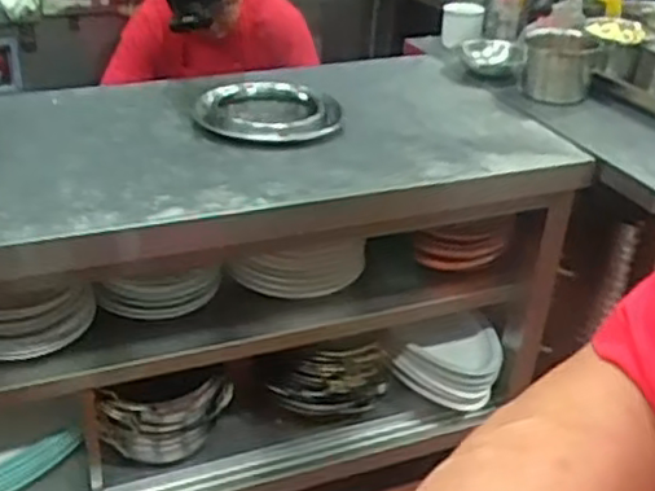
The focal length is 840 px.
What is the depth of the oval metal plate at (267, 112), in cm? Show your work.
Opposite edges: (192, 112), (342, 112)
Physical size ≈ 27.4 cm
Apparent size = 342 - 192 = 150 px
Distance = focal length · physical size / apparent size = 840 · 27.4 / 150 = 153.4 cm
